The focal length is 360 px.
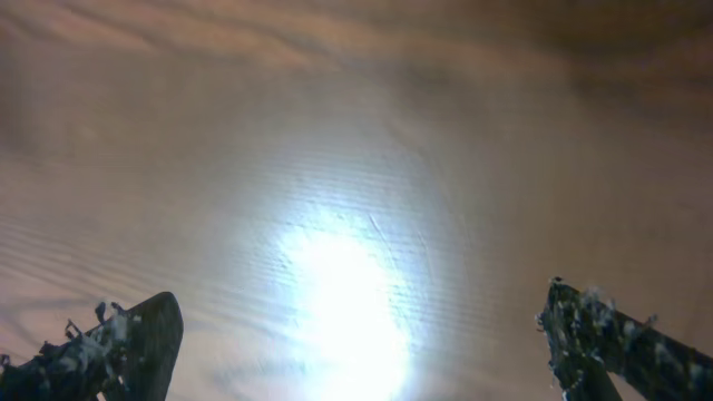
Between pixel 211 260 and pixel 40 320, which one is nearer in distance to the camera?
pixel 211 260

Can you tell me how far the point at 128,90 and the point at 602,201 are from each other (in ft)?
0.881

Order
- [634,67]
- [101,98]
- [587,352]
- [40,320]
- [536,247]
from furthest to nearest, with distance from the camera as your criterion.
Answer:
[40,320] > [101,98] > [536,247] > [634,67] > [587,352]

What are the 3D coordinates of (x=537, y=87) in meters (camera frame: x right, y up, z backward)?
(0.086, 0.052, -0.168)

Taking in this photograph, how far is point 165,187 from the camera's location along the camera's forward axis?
0.229 metres

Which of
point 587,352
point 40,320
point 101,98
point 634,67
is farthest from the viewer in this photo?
point 40,320

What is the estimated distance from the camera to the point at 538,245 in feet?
0.613

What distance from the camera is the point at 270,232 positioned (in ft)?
0.724

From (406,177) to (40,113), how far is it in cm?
24.2

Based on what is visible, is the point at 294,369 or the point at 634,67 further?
the point at 294,369

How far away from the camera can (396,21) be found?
174 millimetres

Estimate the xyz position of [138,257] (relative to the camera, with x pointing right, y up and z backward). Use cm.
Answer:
(-14.9, -4.1, -25.0)

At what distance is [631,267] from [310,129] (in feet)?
0.587

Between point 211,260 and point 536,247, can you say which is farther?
point 211,260

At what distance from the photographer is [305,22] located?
0.601ft

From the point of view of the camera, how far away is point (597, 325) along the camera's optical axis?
74 millimetres

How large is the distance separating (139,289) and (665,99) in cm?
32.6

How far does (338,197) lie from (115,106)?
0.494ft

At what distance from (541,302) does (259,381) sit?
194mm

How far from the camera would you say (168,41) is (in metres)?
0.202

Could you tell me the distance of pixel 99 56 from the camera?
21.4 cm

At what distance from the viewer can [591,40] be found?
0.159 meters

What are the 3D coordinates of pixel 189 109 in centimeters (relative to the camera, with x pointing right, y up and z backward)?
(-9.6, 5.2, -21.1)
